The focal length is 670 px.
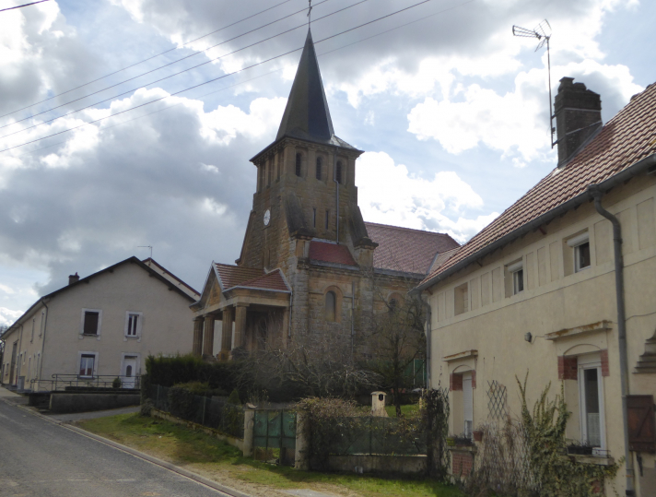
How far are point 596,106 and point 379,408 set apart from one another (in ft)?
35.0

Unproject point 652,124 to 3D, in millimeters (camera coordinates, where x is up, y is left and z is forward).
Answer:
(2180, -5735, 11889)

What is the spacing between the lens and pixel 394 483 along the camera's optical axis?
643 inches

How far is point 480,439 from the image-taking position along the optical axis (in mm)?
14763

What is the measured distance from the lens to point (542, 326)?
12.7m

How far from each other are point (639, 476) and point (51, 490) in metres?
10.2

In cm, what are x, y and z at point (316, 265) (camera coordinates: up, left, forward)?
(-95, 66, 3856)

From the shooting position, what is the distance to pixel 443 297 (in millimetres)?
17943

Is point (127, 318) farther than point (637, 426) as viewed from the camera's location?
Yes

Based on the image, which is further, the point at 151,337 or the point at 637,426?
the point at 151,337

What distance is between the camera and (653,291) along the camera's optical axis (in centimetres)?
982

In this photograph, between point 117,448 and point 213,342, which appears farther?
point 213,342

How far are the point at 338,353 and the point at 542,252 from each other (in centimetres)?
1834

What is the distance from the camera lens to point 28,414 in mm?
28571

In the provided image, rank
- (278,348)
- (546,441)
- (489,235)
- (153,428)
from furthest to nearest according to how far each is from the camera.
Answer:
1. (278,348)
2. (153,428)
3. (489,235)
4. (546,441)

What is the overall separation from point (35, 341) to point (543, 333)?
3844cm

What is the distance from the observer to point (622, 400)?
33.3 ft

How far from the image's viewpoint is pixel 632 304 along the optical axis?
33.7 feet

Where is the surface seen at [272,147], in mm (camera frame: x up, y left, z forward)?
(6510, 3614, 43571)

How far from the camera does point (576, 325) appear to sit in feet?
38.1

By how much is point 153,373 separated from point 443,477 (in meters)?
15.5

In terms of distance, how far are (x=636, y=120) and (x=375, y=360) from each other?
21.2 metres

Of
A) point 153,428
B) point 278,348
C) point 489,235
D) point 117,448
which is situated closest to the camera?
point 489,235
